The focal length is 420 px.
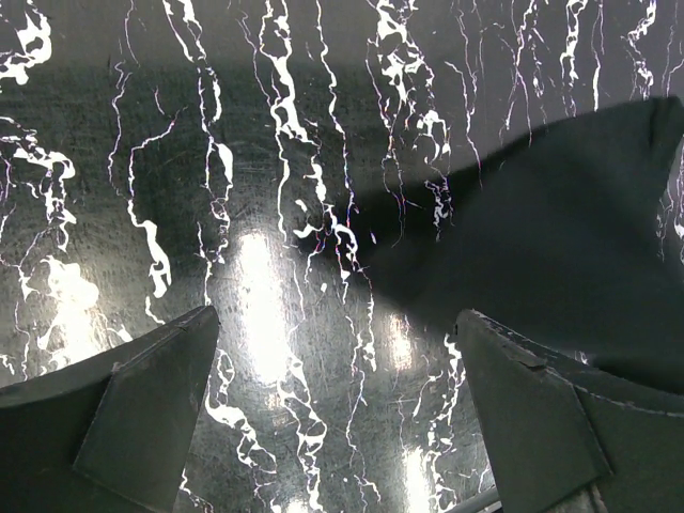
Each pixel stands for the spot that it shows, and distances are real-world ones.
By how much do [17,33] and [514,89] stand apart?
1.285 feet

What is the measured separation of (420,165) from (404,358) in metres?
0.174

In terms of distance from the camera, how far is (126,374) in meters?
0.087

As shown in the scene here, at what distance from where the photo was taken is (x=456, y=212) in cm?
38.7

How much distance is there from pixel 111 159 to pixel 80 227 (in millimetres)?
47

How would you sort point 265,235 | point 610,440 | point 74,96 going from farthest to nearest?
point 265,235, point 74,96, point 610,440

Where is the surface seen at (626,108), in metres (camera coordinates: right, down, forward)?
(0.327, -0.175, 0.475)

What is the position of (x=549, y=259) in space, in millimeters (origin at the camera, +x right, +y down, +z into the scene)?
(216, -1, 435)

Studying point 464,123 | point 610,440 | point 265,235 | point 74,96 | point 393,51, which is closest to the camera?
point 610,440

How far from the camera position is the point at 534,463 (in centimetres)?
9.7

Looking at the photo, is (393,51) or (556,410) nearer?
(556,410)

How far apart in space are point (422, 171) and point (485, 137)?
0.262 feet

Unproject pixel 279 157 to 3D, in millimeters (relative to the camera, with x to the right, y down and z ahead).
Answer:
(-48, -77, 311)

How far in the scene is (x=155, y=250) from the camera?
11.10 inches

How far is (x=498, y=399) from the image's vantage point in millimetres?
116

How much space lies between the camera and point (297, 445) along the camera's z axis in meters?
0.343

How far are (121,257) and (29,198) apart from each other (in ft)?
0.200

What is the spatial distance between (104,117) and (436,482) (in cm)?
42.4

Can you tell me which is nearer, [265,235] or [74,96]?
[74,96]

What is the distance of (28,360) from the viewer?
0.844ft

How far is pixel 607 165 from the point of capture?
1.526 ft

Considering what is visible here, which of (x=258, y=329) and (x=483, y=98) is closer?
(x=258, y=329)

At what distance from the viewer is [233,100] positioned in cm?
29.3
